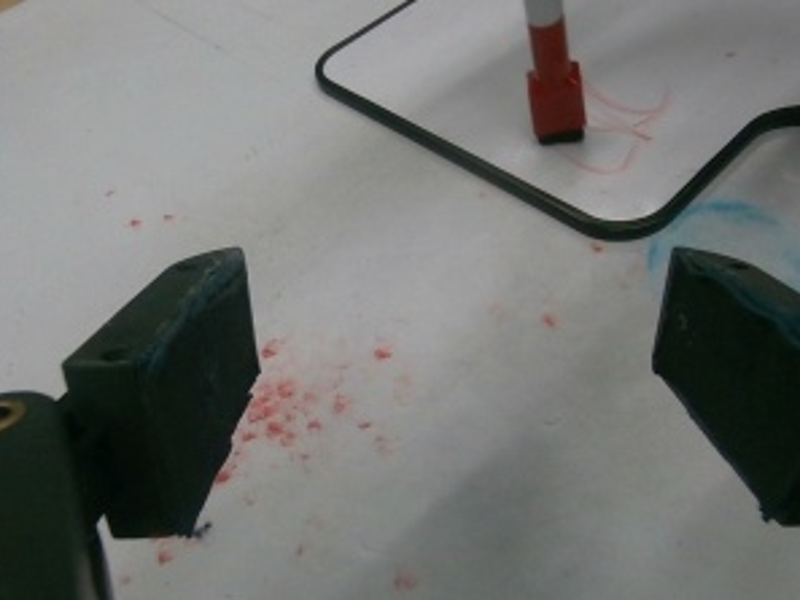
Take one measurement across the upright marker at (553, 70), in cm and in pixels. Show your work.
Actual size ≈ 1.5 cm
Endpoints: (529, 73), (577, 68)
Size in the image = √((577 − 529)² + (73 − 68)²) = 48 px
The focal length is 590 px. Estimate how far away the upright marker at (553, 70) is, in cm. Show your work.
Distance = focal length × actual size ÷ size in the image = 590 × 1.5 ÷ 48 = 18.4 cm
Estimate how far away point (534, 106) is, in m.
0.183
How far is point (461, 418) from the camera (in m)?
0.145
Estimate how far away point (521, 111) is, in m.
0.205
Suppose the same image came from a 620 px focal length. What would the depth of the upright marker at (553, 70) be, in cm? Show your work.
Distance = focal length × actual size ÷ size in the image = 620 × 1.5 ÷ 48 = 19.4 cm
